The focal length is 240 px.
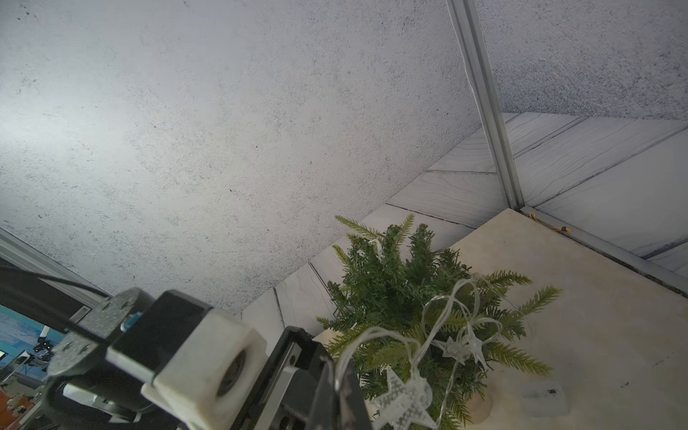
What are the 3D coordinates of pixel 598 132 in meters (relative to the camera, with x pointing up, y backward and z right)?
(0.154, -0.408, 0.440)

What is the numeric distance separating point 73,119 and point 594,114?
90.5cm

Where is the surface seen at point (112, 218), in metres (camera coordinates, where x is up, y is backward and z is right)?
(0.021, -0.523, -0.494)

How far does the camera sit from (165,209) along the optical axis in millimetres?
533

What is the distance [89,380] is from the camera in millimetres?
124

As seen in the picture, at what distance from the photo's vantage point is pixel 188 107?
1.500ft

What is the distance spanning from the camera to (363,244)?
288 millimetres

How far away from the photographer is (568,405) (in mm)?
361

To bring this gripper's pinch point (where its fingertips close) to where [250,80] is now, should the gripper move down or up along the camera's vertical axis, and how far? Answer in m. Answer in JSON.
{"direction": "up", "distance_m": 0.314}

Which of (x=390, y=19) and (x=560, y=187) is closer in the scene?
(x=390, y=19)

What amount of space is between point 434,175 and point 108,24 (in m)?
0.67

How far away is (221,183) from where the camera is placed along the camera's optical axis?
52.8 centimetres

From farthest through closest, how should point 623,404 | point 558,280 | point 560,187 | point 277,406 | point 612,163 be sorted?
point 560,187 > point 558,280 > point 612,163 > point 623,404 > point 277,406

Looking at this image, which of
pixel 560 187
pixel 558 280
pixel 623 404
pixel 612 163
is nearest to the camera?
pixel 623 404

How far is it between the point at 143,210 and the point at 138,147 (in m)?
0.13

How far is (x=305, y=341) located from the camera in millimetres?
158

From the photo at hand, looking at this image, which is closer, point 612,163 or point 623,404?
point 623,404

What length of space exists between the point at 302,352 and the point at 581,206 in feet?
2.14

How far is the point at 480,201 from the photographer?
0.64 meters

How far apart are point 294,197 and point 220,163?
168 millimetres

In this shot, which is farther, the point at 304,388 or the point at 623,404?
the point at 623,404

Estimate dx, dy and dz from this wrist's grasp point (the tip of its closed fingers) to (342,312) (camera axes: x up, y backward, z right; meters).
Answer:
(-0.040, -0.185, 0.003)

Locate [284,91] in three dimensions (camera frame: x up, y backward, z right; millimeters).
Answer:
(253, -475, -109)

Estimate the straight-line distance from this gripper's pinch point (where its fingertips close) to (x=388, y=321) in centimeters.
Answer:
16.6

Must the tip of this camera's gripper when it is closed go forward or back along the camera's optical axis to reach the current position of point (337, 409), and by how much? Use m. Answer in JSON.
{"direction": "back", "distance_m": 0.024}

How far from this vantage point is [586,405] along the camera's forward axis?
1.152 ft

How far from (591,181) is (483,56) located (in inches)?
12.23
